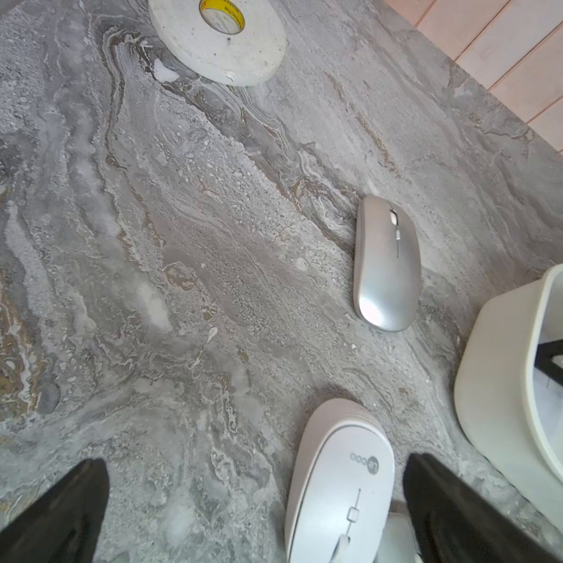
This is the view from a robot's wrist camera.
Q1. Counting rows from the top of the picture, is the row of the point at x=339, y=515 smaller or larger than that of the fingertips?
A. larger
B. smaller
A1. A.

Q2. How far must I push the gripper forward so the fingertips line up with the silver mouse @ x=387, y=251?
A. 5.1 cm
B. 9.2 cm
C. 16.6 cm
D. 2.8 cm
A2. C.

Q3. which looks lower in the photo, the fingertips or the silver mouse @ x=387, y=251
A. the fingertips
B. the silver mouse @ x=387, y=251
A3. A.

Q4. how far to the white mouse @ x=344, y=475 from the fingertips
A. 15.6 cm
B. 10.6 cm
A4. B.

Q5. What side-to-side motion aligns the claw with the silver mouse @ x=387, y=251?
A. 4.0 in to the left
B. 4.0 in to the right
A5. B.

